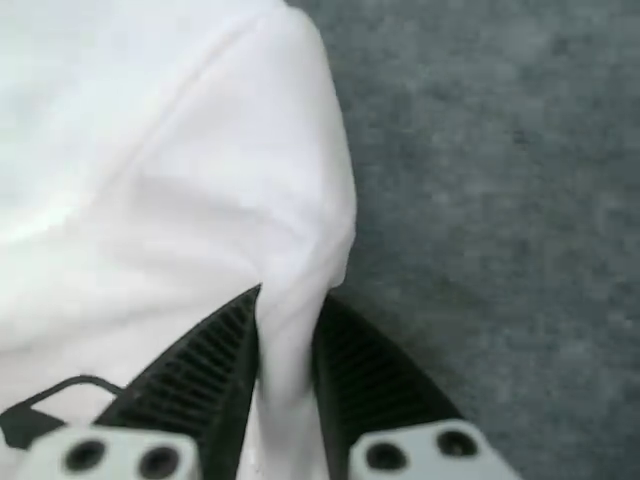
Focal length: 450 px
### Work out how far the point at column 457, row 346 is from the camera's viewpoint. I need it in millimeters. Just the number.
144

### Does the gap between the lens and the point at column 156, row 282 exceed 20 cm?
no

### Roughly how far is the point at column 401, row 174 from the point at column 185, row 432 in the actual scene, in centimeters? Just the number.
8.2

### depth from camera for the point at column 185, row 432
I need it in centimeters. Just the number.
8.0

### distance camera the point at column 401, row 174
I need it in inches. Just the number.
4.9

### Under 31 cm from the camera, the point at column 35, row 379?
yes

